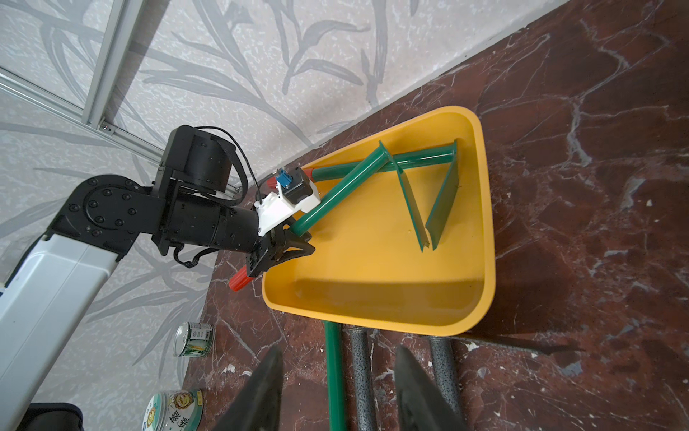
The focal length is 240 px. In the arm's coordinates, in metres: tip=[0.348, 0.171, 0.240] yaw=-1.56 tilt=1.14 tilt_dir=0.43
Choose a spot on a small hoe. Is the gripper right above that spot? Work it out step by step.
Small hoe: pixel (346, 187)
Going straight down, the gripper lands at: (488, 363)
Gap right in the picture ≈ -0.100 m
Gap up in the picture ≈ 0.196 m
Picture right, in the arm's axes = (cos(yaw), sin(yaw)) = (cos(-1.56), sin(-1.56)) = (0.011, -1.000)
Picture up, in the arm's axes = (-sin(yaw), cos(yaw)) = (1.000, 0.011)
Move = gap right * picture right + gap up * picture up = -0.100 * (0.011, -1.000) + 0.196 * (1.000, 0.011) = (0.195, 0.102) m
Target = tip + move = (0.348, 0.171) + (0.195, 0.102) = (0.543, 0.273) m
Length of the move = sqrt(0.195^2 + 0.102^2) = 0.220 m
Lined up (within 0.02 m)? 0.220 >= 0.02, so no
